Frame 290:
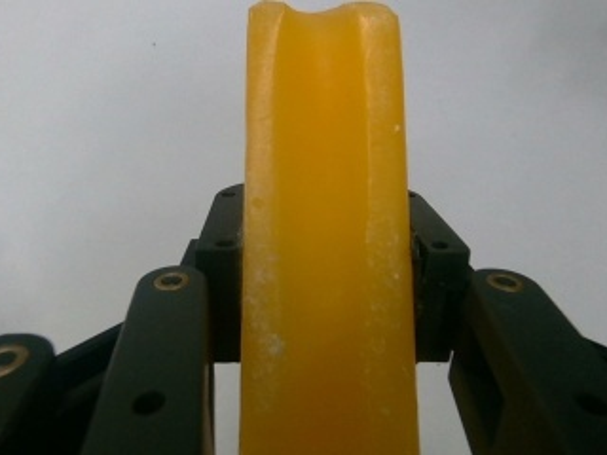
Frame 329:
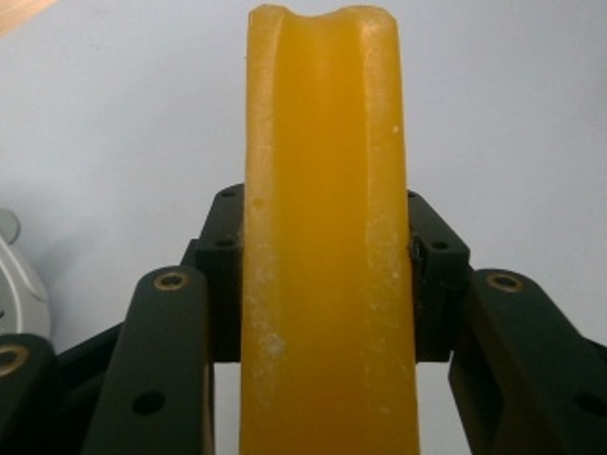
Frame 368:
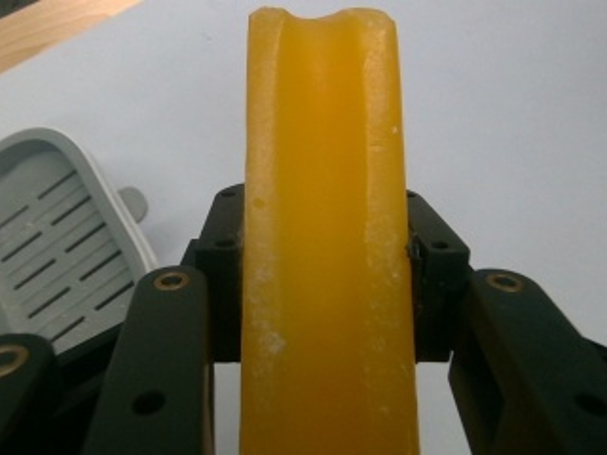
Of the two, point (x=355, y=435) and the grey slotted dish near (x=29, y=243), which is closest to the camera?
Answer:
Point (x=355, y=435).
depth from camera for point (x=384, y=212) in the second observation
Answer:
83 mm.
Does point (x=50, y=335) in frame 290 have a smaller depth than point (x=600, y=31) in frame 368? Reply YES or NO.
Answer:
YES.
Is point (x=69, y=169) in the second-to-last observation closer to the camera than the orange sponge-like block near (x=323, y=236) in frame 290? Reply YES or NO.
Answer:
NO.
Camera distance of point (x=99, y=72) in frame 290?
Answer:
244 mm.
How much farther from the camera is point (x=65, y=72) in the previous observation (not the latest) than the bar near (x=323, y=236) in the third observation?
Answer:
184 mm.
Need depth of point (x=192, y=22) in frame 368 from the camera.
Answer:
281 mm.
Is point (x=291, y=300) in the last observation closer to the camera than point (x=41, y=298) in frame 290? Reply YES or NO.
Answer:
YES.
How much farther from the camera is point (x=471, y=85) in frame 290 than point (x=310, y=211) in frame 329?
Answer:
167 mm.
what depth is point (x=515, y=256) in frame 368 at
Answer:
251 mm.
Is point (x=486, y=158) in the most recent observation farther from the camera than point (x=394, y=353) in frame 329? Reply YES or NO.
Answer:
YES.
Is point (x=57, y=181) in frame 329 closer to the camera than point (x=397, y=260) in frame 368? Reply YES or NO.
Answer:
NO.
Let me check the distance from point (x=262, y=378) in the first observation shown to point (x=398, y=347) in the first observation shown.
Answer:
26 mm.
